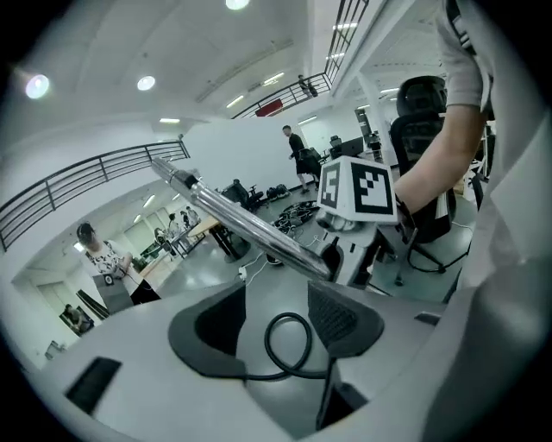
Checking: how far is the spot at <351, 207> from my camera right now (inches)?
Depth: 4.3 in.
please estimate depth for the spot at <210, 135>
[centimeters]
I'd estimate 385.2 cm.
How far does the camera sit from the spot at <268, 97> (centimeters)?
Maybe 430.5 cm.
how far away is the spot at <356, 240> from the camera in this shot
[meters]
I'd estimate 0.131 m.
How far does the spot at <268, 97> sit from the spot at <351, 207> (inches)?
I'd say 260.3 in.
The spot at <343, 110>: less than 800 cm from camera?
Yep
